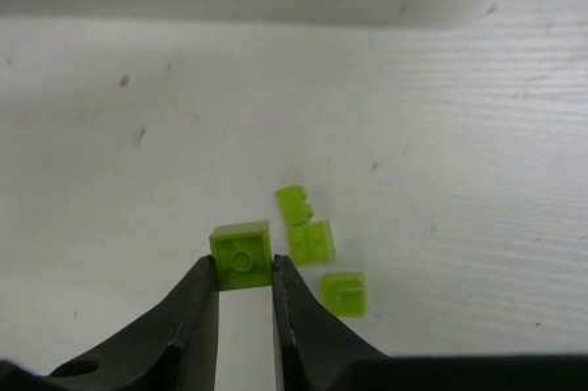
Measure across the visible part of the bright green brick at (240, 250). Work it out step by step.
Real size ≈ 1.8 cm
Edge pixels: (238, 225), (245, 287)
Size in the image = √((245 - 238)² + (287 - 225)²) = 62 px
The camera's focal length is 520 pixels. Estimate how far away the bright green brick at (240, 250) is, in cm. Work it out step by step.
Depth = focal length · real size / size in the image = 520 · 1.8 / 62 = 15.1 cm
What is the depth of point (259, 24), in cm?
22.2
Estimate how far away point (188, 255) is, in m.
0.235
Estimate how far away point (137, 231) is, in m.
0.243
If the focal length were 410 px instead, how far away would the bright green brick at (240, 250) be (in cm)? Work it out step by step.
Depth = focal length · real size / size in the image = 410 · 1.8 / 62 = 11.9 cm
